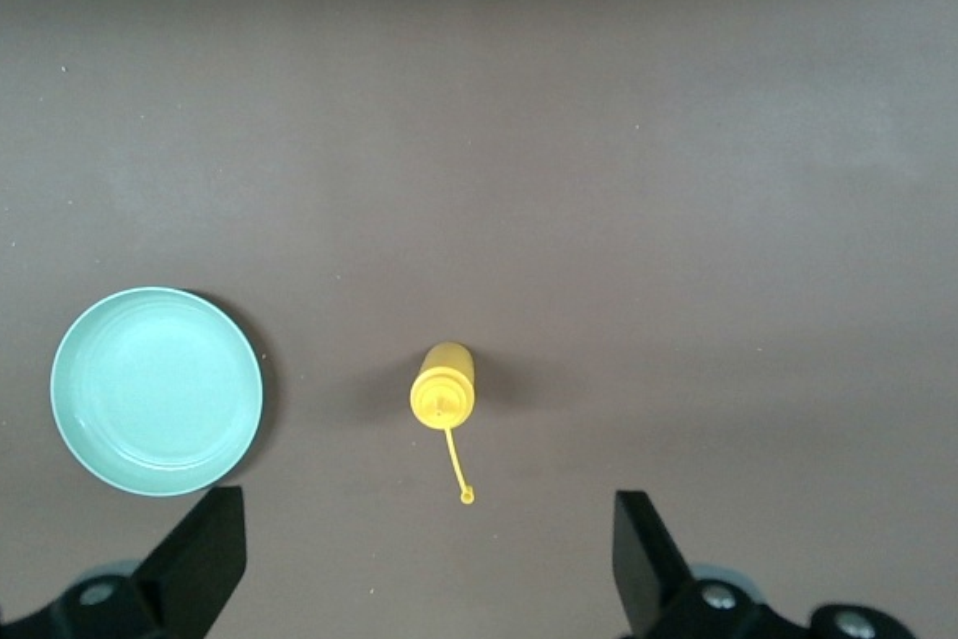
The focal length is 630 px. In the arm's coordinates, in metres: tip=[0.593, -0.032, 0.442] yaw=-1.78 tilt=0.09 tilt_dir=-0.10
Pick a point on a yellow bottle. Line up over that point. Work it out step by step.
Yellow bottle: at (442, 390)
Spot straight below the gripper: (466, 325)
Error right in the image ≈ -0.015 m
Error up in the image ≈ -0.032 m
Image right, in the arm's axes = (cos(yaw), sin(yaw)) = (cos(-1.78), sin(-1.78)) = (-0.208, -0.978)
Image up, in the arm's axes = (-sin(yaw), cos(yaw)) = (0.978, -0.208)
Move = error right · image right + error up · image up = -0.015 · (-0.208, -0.978) + (-0.032) · (0.978, -0.208) = (-0.028, 0.021) m
New position = tip + move = (0.593, -0.032) + (-0.028, 0.021) = (0.565, -0.011) m
Distance to move = √((-0.028)² + 0.021²) = 0.035 m
Lined up before the move (within 0.02 m)? 0.035 ≥ 0.02, so no
